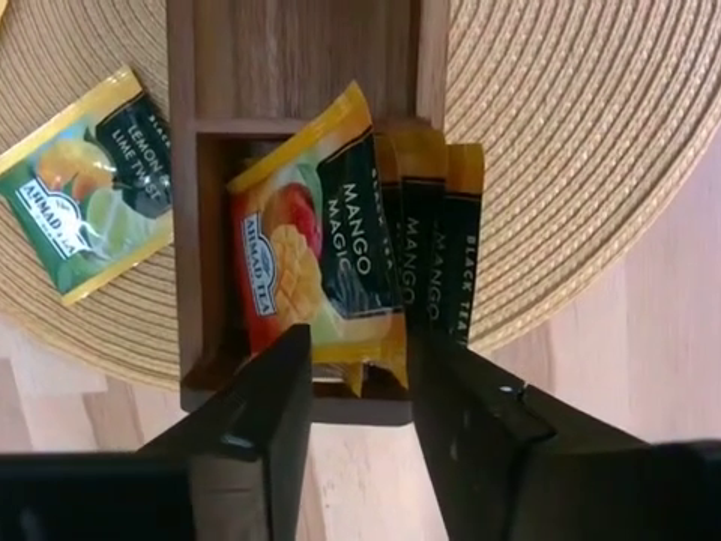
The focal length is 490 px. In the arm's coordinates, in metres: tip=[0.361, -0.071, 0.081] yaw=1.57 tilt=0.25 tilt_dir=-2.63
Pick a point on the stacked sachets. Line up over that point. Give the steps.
Stacked sachets: pixel (355, 241)
Spot straight below the gripper: (370, 335)
Gap right in the image ~ -0.004 m
Gap up in the image ~ 0.024 m
Image right, in the arm's axes = (cos(yaw), sin(yaw)) = (cos(1.57), sin(1.57)) = (0.001, 1.000)
Image up, in the arm's axes = (-sin(yaw), cos(yaw)) = (-1.000, 0.001)
Move = gap right * image right + gap up * image up = -0.004 * (0.001, 1.000) + 0.024 * (-1.000, 0.001) = (-0.024, -0.004) m
New position = tip + move = (0.361, -0.071) + (-0.024, -0.004) = (0.337, -0.075) m
Distance to move = sqrt((-0.024)**2 + (-0.004)**2) = 0.024 m
Lined up before the move (within 0.02 m)? 0.024 >= 0.02, so no
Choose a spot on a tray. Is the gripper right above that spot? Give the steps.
Tray: pixel (187, 271)
Spot straight below the gripper: (370, 335)
Gap right in the image ~ -0.054 m
Gap up in the image ~ 0.013 m
Image right, in the arm's axes = (cos(yaw), sin(yaw)) = (cos(1.57), sin(1.57)) = (0.001, 1.000)
Image up, in the arm's axes = (-sin(yaw), cos(yaw)) = (-1.000, 0.001)
Move = gap right * image right + gap up * image up = -0.054 * (0.001, 1.000) + 0.013 * (-1.000, 0.001) = (-0.013, -0.054) m
New position = tip + move = (0.361, -0.071) + (-0.013, -0.054) = (0.348, -0.125) m
Distance to move = sqrt((-0.013)**2 + (-0.054)**2) = 0.056 m
Lined up (within 0.02 m)? 0.056 >= 0.02, so no
